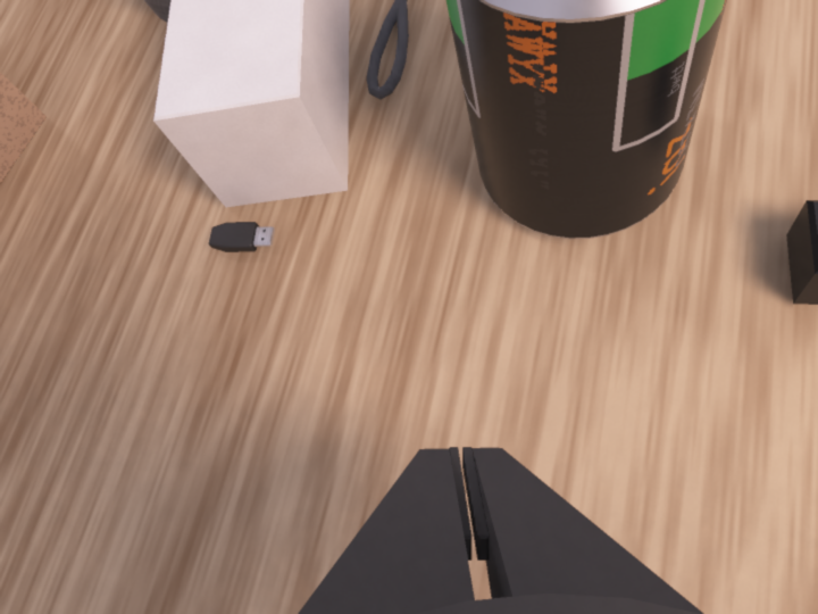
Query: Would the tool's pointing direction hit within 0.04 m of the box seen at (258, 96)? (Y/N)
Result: N
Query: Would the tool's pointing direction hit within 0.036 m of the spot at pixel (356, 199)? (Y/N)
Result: N
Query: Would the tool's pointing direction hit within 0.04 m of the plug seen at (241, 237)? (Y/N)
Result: N
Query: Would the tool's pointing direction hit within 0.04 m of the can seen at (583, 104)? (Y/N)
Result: N
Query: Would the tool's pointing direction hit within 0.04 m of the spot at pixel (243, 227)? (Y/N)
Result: N
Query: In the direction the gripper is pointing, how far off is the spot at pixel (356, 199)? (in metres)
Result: That'd be 0.138 m.
